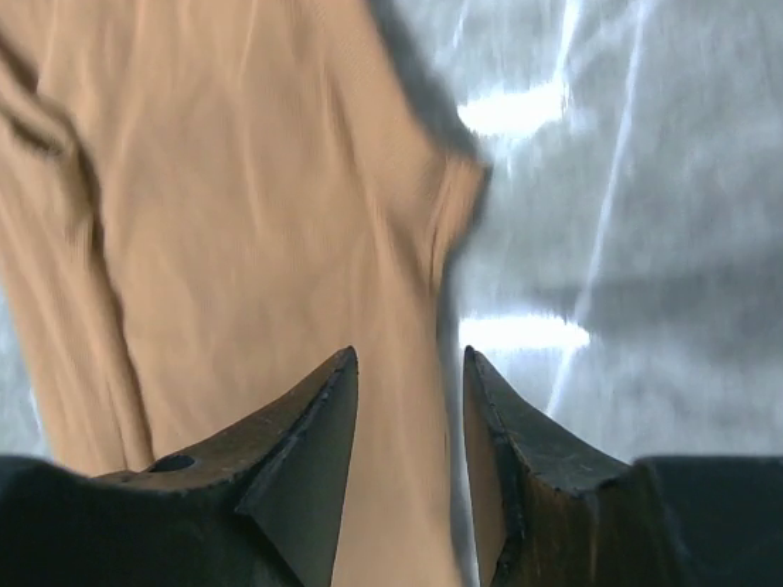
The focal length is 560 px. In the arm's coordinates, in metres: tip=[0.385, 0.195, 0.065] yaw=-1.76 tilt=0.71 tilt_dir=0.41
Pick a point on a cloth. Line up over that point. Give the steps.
Cloth: pixel (220, 201)
Where the gripper would land: (477, 308)
Error right in the image ≈ -0.111 m
Error up in the image ≈ 0.032 m
Image right, in the arm's axes = (cos(yaw), sin(yaw)) = (cos(-1.76), sin(-1.76)) = (-0.188, -0.982)
Image up, in the arm's axes = (-sin(yaw), cos(yaw)) = (0.982, -0.188)
Move = error right × image right + error up × image up = -0.111 × (-0.188, -0.982) + 0.032 × (0.982, -0.188) = (0.052, 0.103) m
Target = tip + move = (0.385, 0.195) + (0.052, 0.103) = (0.437, 0.298) m
Length of the move = √(0.052² + 0.103²) = 0.115 m
Lined up to begin with (within 0.02 m)? 0.115 ≥ 0.02, so no
